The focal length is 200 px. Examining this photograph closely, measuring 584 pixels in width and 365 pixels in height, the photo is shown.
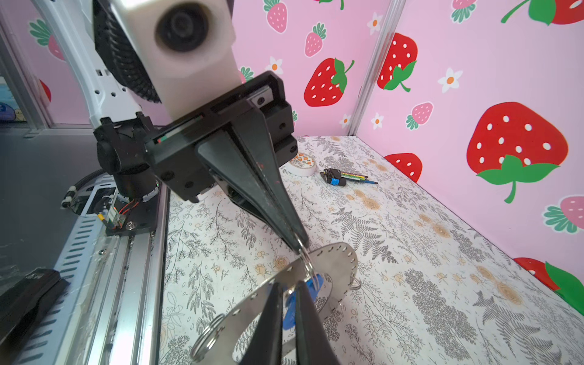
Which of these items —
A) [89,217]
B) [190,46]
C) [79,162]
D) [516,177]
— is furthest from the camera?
[516,177]

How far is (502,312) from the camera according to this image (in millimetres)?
360

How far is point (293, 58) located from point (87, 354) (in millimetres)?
761

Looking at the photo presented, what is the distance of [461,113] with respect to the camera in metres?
0.577

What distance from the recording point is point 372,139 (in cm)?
86.3

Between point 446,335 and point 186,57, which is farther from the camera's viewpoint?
point 446,335

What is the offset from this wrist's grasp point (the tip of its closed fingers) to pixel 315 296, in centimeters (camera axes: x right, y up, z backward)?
(1.8, -1.8, -3.1)

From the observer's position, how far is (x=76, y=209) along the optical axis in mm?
361

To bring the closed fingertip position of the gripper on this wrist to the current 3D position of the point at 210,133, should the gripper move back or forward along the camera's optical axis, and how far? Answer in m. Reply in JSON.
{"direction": "forward", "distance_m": 0.027}

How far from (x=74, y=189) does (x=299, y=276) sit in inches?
18.89

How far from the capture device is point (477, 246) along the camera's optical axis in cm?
48.3

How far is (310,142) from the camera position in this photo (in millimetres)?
764

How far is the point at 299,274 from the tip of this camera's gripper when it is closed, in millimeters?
27

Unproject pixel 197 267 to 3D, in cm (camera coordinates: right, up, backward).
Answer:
(-14.4, -13.4, -32.4)

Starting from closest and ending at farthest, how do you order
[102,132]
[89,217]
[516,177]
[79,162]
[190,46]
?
[190,46] < [102,132] < [89,217] < [79,162] < [516,177]

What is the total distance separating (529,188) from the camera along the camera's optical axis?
0.468 m

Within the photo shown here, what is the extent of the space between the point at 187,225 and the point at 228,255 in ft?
0.334

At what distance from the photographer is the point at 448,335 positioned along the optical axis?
0.313 m

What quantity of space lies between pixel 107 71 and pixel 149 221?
0.752ft

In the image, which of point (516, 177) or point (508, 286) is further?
point (516, 177)

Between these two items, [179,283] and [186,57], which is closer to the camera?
[186,57]

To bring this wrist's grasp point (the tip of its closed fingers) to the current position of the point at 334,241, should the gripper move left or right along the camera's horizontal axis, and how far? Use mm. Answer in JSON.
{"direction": "right", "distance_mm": 94}

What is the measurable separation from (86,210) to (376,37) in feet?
3.153

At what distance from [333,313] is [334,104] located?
729mm

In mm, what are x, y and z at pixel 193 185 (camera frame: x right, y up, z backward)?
(-68, -5, -147)

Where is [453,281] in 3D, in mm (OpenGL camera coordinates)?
(317, -187, -393)

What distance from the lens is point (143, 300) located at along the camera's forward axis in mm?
278
